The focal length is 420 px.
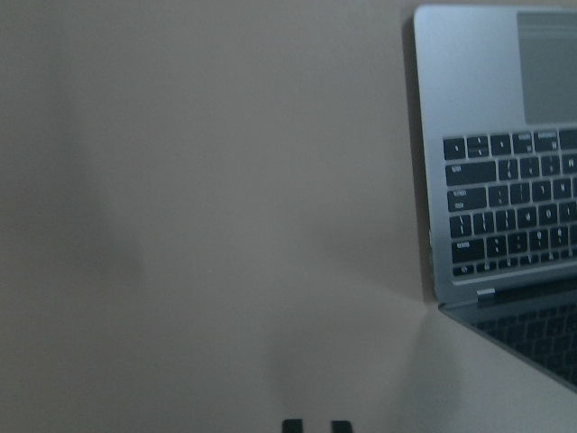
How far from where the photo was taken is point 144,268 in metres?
0.256

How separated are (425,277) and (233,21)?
0.218 meters

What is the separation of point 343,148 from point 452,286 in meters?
0.126

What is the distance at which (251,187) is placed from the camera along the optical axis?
10.65 inches

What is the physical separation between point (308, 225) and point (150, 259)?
10.3cm

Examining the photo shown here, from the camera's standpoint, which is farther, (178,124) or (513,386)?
(513,386)

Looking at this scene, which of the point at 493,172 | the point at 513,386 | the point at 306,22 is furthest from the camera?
the point at 513,386

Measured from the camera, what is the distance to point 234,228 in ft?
0.881

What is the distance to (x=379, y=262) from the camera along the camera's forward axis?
294 mm

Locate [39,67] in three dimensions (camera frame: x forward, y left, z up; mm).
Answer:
(239, 143, 87)

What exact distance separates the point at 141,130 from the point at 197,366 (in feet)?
0.495

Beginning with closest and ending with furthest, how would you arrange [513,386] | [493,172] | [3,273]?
[3,273] < [493,172] < [513,386]

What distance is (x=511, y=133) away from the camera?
0.307 meters

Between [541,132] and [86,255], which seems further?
[541,132]

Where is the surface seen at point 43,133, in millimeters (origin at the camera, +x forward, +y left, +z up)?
(240, 141, 49)

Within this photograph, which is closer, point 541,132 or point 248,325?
point 248,325

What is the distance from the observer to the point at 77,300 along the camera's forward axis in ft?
0.812

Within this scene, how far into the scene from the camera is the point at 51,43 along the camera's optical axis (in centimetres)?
24.0

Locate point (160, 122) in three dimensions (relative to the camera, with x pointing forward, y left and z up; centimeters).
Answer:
(25.6, 7.9, 5.9)

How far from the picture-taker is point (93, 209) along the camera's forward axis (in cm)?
24.8

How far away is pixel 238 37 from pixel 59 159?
13.1 cm

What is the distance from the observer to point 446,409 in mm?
311

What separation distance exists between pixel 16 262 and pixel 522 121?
1.144 feet
